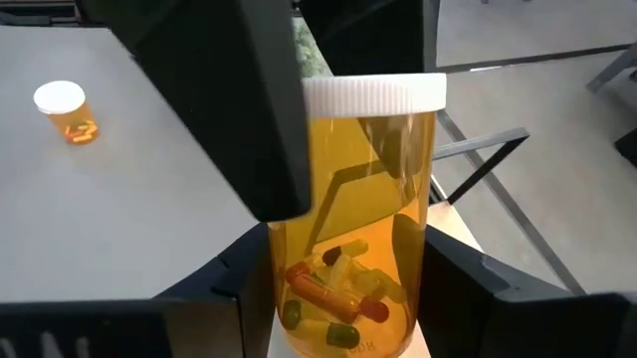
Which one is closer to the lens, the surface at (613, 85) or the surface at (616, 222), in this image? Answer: The closer one is the surface at (616, 222).
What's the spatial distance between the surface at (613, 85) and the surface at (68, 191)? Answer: Somewhere around 11 feet.
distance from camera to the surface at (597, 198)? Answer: I'd estimate 6 feet.
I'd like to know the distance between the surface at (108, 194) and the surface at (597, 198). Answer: About 7 feet apart.
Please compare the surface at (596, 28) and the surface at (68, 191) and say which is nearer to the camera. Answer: The surface at (68, 191) is closer.
